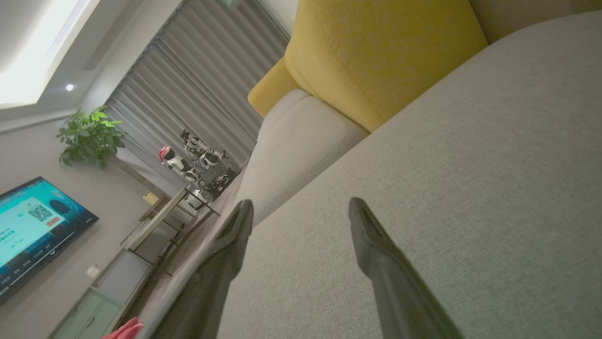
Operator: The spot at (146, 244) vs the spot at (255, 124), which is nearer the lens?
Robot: The spot at (146, 244) is closest.
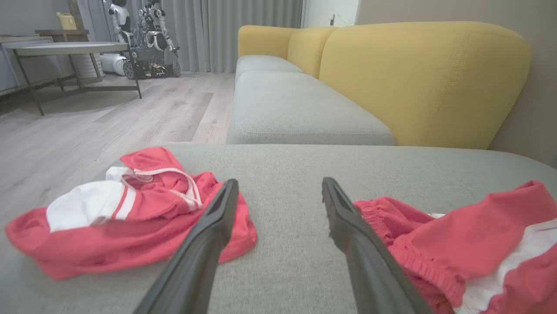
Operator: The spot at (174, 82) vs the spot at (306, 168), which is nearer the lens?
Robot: The spot at (306, 168) is closest.
